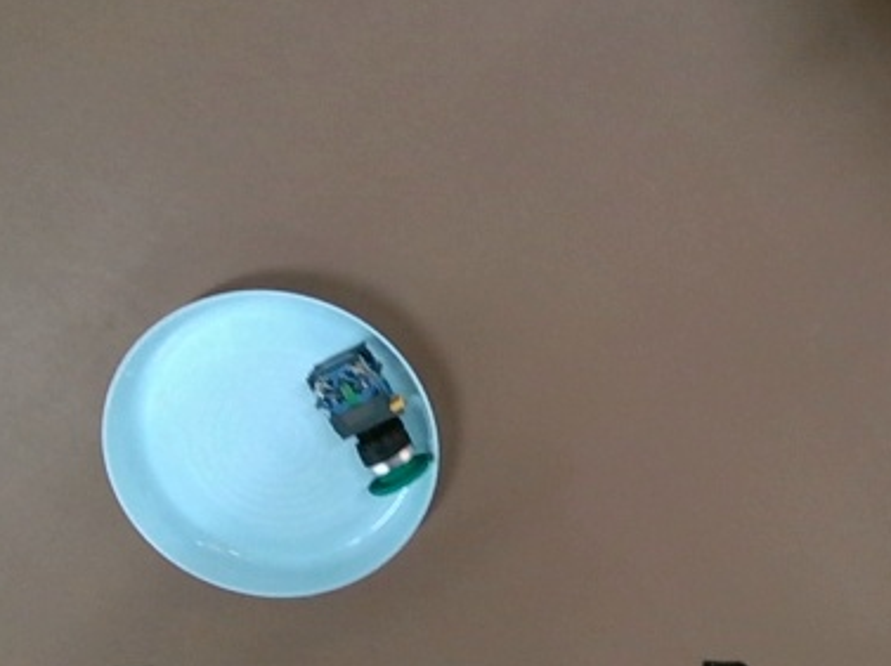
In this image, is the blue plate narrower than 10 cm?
no
